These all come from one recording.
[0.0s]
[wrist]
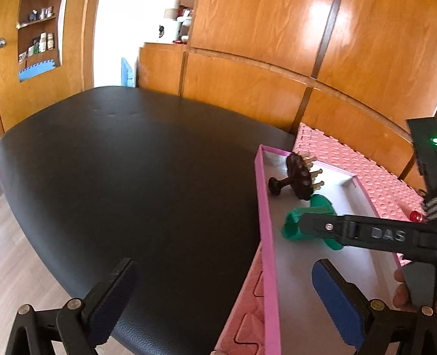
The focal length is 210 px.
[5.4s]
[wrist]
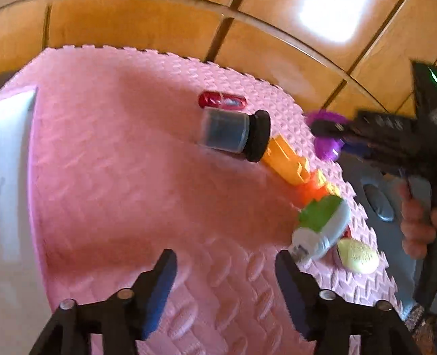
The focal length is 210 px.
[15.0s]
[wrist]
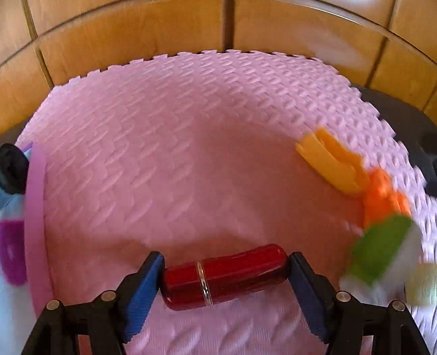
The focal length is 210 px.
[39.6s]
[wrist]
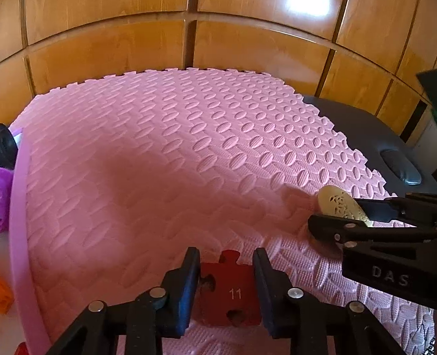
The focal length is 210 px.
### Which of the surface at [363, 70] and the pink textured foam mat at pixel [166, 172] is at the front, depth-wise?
the pink textured foam mat at pixel [166, 172]

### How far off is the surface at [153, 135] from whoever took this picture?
22.2 centimetres

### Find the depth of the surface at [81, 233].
12.7 centimetres

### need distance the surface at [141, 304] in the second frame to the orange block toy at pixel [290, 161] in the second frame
20.8 centimetres

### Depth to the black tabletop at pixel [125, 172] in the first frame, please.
30.4 centimetres

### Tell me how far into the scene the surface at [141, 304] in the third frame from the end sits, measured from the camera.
6.3 centimetres

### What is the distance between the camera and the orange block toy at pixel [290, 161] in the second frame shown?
22.6 centimetres

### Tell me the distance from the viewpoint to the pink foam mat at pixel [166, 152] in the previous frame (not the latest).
18.2 centimetres

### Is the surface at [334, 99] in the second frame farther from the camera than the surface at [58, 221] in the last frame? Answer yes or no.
yes

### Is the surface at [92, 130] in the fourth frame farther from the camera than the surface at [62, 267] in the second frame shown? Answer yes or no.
yes

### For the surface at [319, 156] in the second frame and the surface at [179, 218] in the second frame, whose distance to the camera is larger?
the surface at [319, 156] in the second frame

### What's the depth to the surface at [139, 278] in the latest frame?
11.3 centimetres

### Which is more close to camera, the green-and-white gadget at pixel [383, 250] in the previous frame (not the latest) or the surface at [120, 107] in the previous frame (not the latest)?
the green-and-white gadget at pixel [383, 250] in the previous frame (not the latest)

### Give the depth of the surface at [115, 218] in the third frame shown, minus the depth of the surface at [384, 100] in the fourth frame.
-47.3 centimetres

